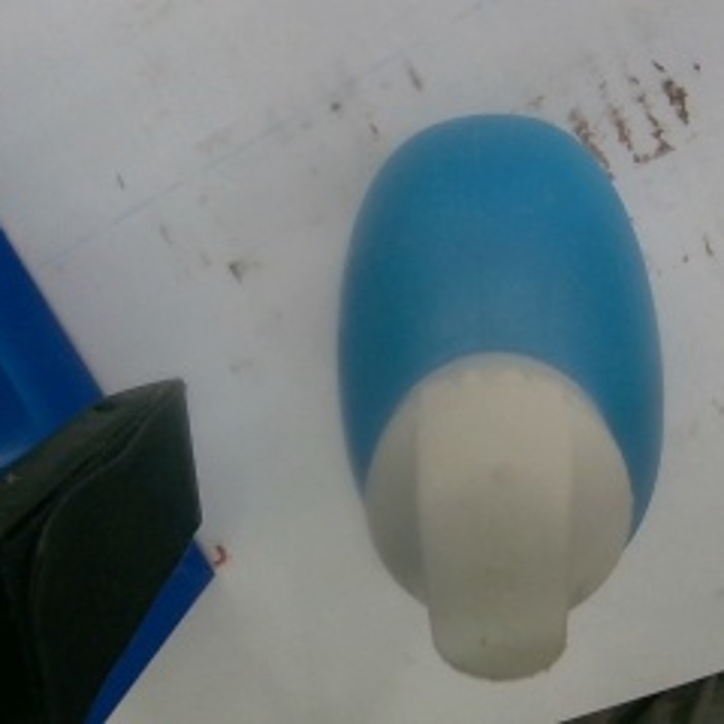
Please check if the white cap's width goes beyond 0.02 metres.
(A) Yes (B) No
(A)
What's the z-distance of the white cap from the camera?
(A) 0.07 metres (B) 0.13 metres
(A)
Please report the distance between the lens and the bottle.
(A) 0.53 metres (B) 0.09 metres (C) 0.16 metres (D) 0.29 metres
(B)
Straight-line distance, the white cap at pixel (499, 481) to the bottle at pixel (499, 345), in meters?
0.02 metres
